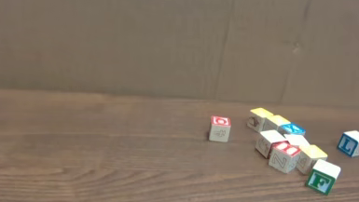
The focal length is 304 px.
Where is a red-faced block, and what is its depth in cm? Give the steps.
Position in the image: (219, 128)
Opposite edges: (217, 142), (222, 116)
Size in the image = sqrt((222 - 217)^2 + (142 - 116)^2) = 26 px
Real size: about 4.1 cm
Distance = focal length * real size / size in the image = 304 * 4.1 / 26 = 47.9 cm
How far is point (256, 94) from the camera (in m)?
0.633
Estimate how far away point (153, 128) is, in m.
0.502
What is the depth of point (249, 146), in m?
0.480
